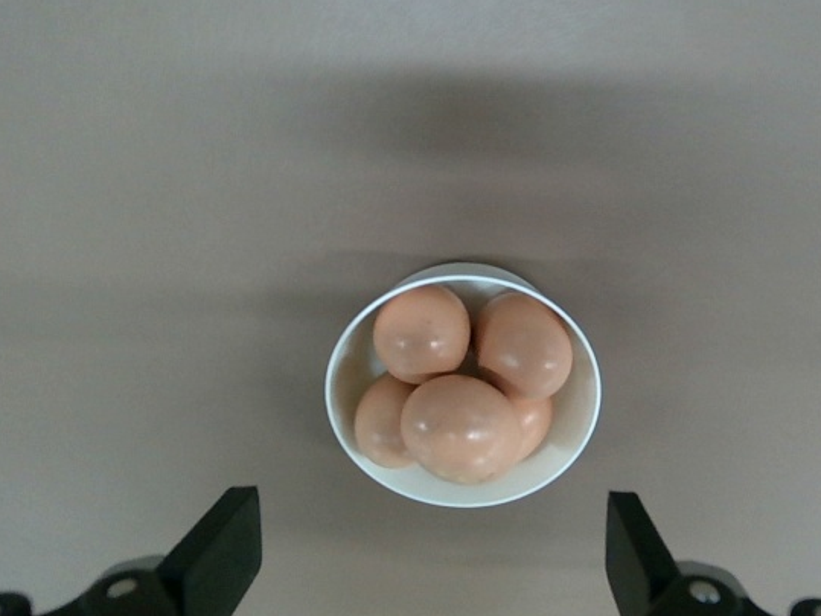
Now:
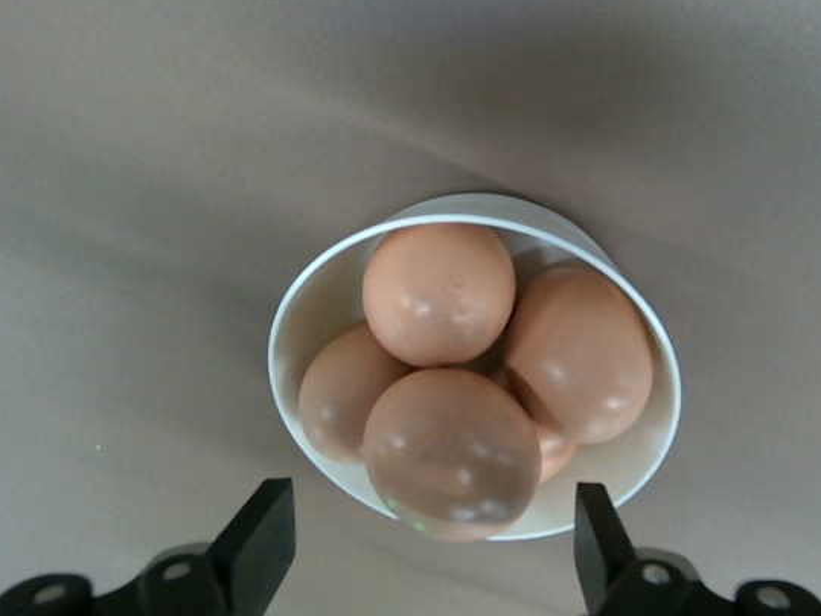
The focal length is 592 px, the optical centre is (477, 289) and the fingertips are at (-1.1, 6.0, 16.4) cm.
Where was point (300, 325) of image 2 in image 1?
[343, 387]
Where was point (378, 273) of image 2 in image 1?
[380, 332]
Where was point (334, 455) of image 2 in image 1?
[391, 464]
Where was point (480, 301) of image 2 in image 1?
[447, 328]
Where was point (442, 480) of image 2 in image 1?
[460, 442]
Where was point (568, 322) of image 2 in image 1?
[508, 327]
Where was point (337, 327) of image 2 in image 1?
[366, 383]
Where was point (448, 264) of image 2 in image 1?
[421, 313]
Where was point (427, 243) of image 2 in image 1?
[404, 304]
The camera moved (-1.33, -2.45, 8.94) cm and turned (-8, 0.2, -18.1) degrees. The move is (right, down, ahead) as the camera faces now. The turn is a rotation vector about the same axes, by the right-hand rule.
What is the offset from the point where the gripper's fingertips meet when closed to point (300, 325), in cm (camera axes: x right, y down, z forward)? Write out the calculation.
Same point in image 1: (343, 387)
Lens distortion: small
Without the rotation = (343, 387) rotated by (8, -0.2, 18.1) degrees = (331, 259)
Parallax in y = 259 − 325 = -66 px
Pixels from centre = 259 − 289 = -30 px
Depth = (focal length × move down − pixels from centre × move ahead) ÷ parallax = (592 × (-2.45) − (-30) × 8.94) ÷ (-66) = (-1450.4 − (-268.2)) ÷ (-66) = -1182.2 ÷ (-66) = 17.9 cm
Right of the camera = (x − centre x) × depth ÷ focal length = (300 − 477) × 17.9 ÷ 592 = -5.4 cm
Down from the camera = (y − centre y) × depth ÷ focal length = (325 − 289) × 17.9 ÷ 592 = 1.1 cm
From the fingertips = (right, down, depth) − fingertips = (-5.4, 1.1, 17.9) − (-1.1, 6.0, 16.4) = (-4.3, -4.9, 1.5) cm
Would closing now pinch that exact spot? no
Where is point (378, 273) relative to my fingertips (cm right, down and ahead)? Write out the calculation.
Same point in image 1: (380, 332)
Lens distortion: small
Without the rotation = (380, 332) rotated by (8, -0.2, 18.1) degrees = (382, 218)
Parallax in y = 218 − 273 = -55 px
Pixels from centre = 218 − 289 = -71 px
Depth = (focal length × move down − pixels from centre × move ahead) ÷ parallax = (592 × (-2.45) − (-71) × 8.94) ÷ (-55) = (-1450.4 − (-634.74)) ÷ (-55) = -815.66 ÷ (-55) = 14.8 cm
Right of the camera = (x − centre x) × depth ÷ focal length = (378 − 477) × 14.8 ÷ 592 = -2.5 cm
Down from the camera = (y − centre y) × depth ÷ focal length = (273 − 289) × 14.8 ÷ 592 = -0.4 cm
From the fingertips = (right, down, depth) − fingertips = (-2.5, -0.4, 14.8) − (-1.1, 6.0, 16.4) = (-1.4, -6.4, -1.6) cm
Would closing now pinch that exact spot? no
